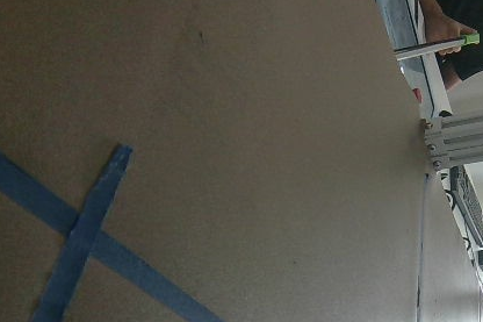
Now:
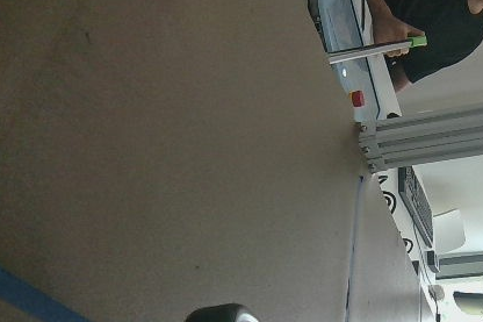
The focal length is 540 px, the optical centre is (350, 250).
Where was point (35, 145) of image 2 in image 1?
[164, 142]
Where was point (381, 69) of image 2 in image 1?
[434, 66]
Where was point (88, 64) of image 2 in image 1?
[203, 63]
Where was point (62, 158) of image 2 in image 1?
[185, 154]
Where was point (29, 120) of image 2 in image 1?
[158, 117]
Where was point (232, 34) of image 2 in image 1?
[317, 32]
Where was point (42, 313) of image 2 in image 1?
[173, 303]
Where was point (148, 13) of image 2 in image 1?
[248, 13]
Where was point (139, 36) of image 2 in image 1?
[243, 35]
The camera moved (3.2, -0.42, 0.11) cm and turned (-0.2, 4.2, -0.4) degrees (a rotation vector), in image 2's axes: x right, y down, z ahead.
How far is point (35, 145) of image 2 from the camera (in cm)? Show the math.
In image 1: (164, 142)
Lens distortion: small
With the camera's turn undone = (164, 142) rotated by (0.2, -4.2, 0.4) degrees = (119, 135)
Parallax in x = 119 - 35 = 84 px
Pixels from centre = 119 - 350 = -231 px
Depth = (focal length × move right - pixels from centre × move ahead) / parallax = (540 × 3.2 - (-231) × 0.11) / 84 = (1728 - (-25.41)) / 84 = 1753.41 / 84 = 20.9 cm
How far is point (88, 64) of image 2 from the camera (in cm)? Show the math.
In image 1: (203, 63)
Lens distortion: small
With the camera's turn undone = (203, 63) rotated by (0.2, -4.2, 0.4) degrees = (161, 55)
Parallax in x = 161 - 88 = 73 px
Pixels from centre = 161 - 350 = -189 px
Depth = (focal length × move right - pixels from centre × move ahead) / parallax = (540 × 3.2 - (-189) × 0.11) / 73 = (1728 - (-20.79)) / 73 = 1748.79 / 73 = 24.0 cm
